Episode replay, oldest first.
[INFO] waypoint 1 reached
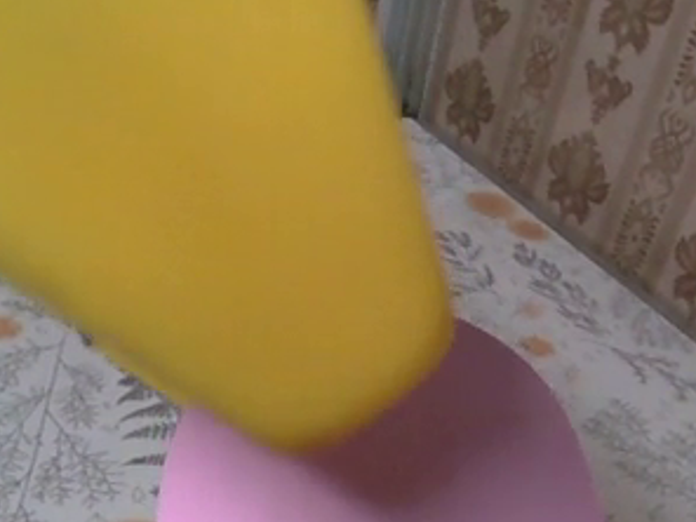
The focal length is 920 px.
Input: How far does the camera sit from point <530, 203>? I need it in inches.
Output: 29.3 inches
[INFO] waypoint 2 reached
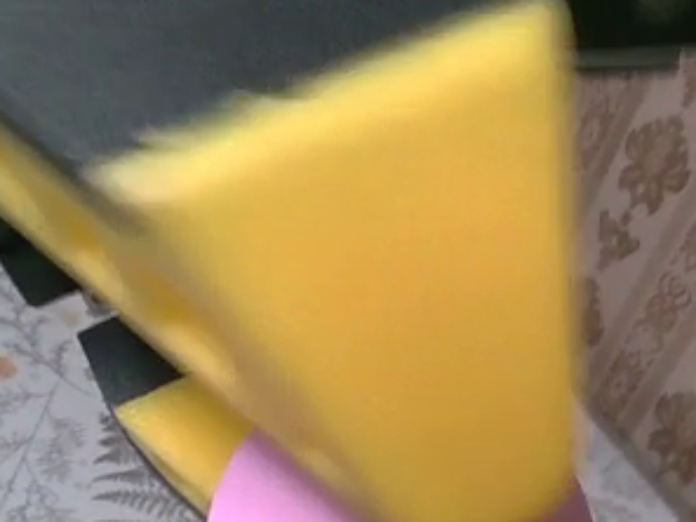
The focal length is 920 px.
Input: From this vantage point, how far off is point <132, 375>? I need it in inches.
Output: 5.3 inches
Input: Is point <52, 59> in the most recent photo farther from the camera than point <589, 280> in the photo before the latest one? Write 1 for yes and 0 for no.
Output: 0
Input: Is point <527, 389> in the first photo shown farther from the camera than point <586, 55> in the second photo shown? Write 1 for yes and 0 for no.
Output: 0
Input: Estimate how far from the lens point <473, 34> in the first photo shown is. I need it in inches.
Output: 31.4 inches
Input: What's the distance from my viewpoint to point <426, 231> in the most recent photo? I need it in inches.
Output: 2.5 inches
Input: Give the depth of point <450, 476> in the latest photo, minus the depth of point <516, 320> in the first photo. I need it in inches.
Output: -19.9 inches
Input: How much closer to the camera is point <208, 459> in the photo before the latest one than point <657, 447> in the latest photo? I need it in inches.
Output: 22.1 inches
